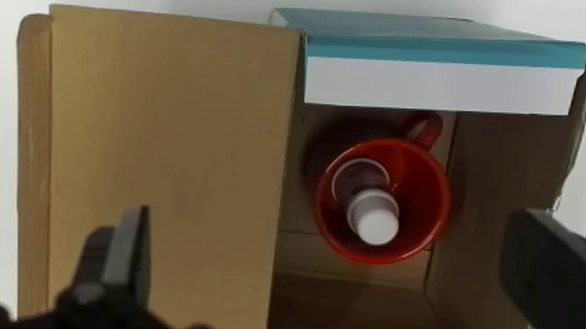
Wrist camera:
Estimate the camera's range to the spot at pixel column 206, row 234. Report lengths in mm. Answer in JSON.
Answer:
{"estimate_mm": 383}
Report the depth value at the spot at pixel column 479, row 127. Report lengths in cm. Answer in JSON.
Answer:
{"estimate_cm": 49.5}
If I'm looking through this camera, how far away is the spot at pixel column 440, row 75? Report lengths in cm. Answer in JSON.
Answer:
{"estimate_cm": 34.6}
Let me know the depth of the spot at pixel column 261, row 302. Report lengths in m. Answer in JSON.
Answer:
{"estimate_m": 0.393}
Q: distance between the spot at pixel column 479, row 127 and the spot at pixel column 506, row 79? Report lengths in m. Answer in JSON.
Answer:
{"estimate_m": 0.151}
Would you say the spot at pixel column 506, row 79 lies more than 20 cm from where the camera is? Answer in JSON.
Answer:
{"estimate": true}
